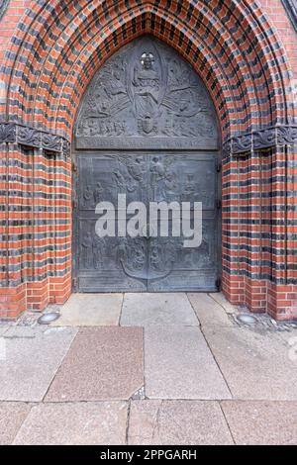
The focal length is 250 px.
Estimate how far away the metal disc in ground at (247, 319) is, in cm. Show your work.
Edge pixels: (236, 317), (256, 320)
Real span: about 25.8 cm
Span in pixels = sqrt((256 - 236)^2 + (320 - 317)^2) = 20 px
Depth = focal length * real span / span in pixels = 250 * 25.8 / 20 = 322.5 cm
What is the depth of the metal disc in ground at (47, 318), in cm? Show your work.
Edge pixels: (37, 320), (60, 315)
Real span: about 29.4 cm
Span in pixels = sqrt((60 - 37)^2 + (320 - 315)^2) = 24 px
Depth = focal length * real span / span in pixels = 250 * 29.4 / 24 = 306.2 cm
